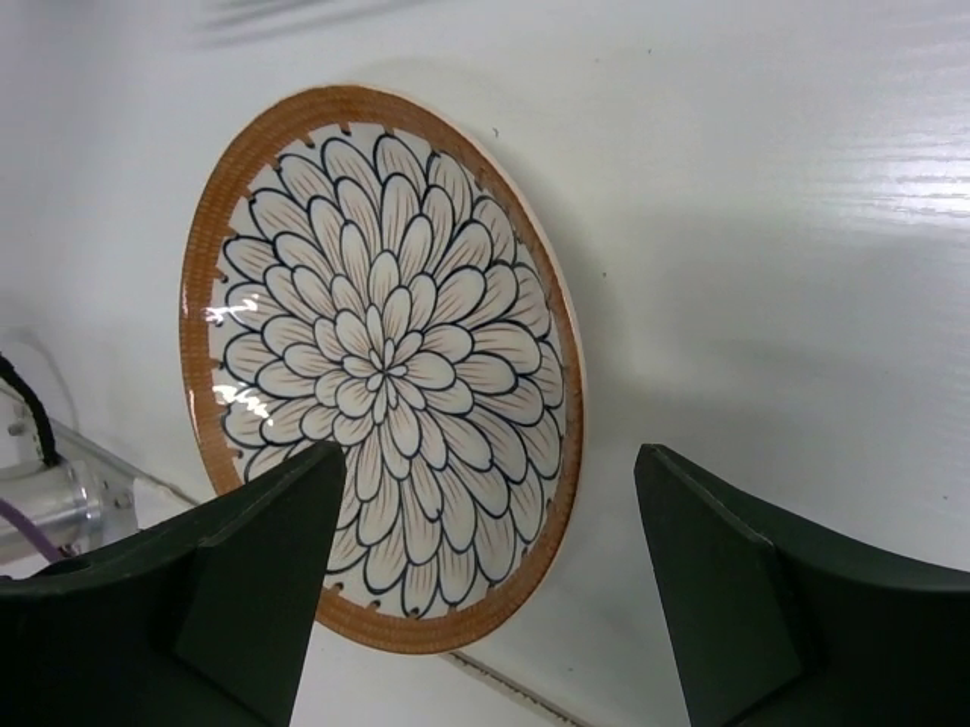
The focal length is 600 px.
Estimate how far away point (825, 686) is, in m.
0.065
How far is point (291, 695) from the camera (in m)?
0.113
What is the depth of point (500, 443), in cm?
20.7
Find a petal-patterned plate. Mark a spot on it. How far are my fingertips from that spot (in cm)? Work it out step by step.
Where the fingertips would meet: pixel (484, 457), depth ≈ 14.9 cm
Petal-patterned plate: pixel (375, 306), depth ≈ 23.2 cm
Ahead = object depth − fingertip depth = 23.2 − 14.9 = 8.3 cm
Right of the fingertips ≈ -4.4 cm
Down from the fingertips ≈ -4.7 cm
Total distance = √(ahead² + right² + down²) = √(8.3² + (-4.4)² + (-4.7)²) = 10.5 cm
